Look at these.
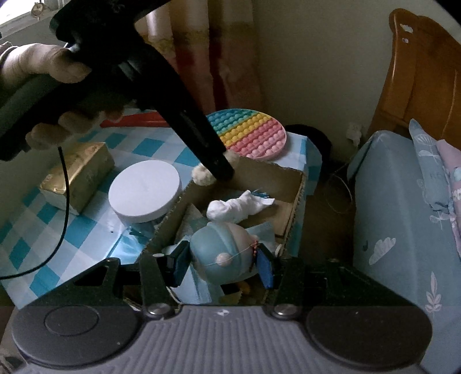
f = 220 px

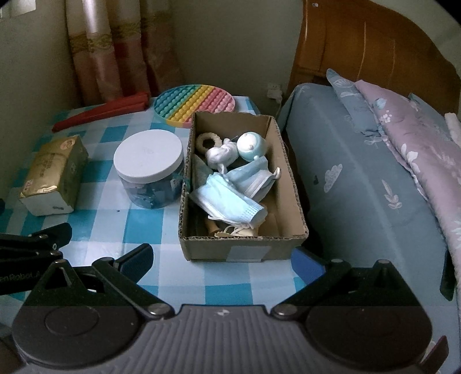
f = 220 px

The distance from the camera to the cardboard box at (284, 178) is 27 centimeters.
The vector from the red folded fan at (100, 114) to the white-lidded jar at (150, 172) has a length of 32 centimeters.
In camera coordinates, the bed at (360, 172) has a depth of 55 centimeters.
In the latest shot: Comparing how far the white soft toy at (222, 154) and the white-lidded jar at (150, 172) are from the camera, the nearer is the white-lidded jar.
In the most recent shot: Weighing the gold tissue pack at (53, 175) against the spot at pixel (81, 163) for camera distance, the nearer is the gold tissue pack at (53, 175).
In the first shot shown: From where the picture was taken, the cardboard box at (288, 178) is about 28 centimeters away.
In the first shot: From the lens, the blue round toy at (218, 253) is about 13 centimeters away.
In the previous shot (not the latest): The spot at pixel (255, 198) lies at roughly 29 centimeters from the camera.
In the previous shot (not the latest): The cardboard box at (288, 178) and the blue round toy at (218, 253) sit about 18 centimeters from each other.
